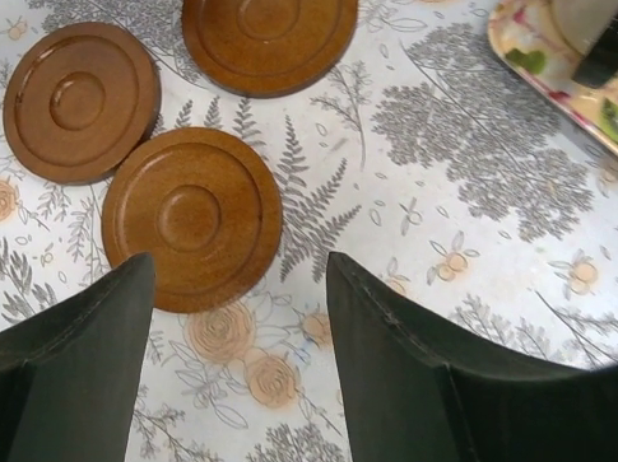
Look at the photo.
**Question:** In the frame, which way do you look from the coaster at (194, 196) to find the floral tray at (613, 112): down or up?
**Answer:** up

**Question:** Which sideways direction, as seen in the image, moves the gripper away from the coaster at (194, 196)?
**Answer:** right

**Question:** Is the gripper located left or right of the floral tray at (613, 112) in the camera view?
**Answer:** left

